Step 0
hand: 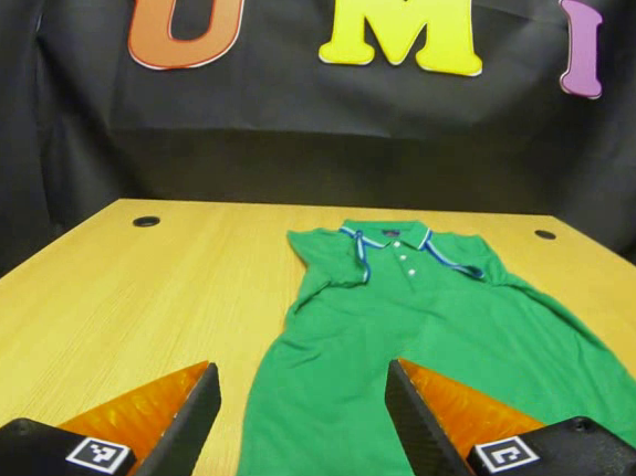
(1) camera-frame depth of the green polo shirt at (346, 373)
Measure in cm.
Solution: About 29.4 cm.
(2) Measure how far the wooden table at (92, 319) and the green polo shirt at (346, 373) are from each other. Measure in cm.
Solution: About 28.1 cm.
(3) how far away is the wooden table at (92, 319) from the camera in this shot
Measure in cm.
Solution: About 32.9 cm.
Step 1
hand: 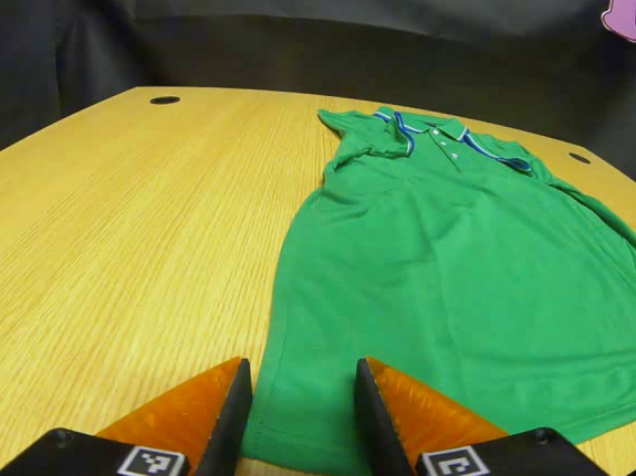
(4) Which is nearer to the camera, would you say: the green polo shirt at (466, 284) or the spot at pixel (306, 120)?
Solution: The green polo shirt at (466, 284).
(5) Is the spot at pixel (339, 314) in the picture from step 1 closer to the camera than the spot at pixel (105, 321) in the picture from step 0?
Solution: Yes.
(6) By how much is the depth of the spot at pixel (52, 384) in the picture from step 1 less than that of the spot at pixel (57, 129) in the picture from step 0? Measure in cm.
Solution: 52.5 cm.
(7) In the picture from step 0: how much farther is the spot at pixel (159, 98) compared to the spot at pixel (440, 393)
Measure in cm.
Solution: About 53.6 cm.
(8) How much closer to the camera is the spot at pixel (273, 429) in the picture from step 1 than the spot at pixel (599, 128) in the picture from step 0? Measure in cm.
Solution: 48.0 cm.
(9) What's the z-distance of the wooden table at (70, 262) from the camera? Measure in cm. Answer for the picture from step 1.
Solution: About 19.3 cm.
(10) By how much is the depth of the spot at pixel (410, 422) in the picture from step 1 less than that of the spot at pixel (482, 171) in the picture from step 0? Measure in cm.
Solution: 60.8 cm.
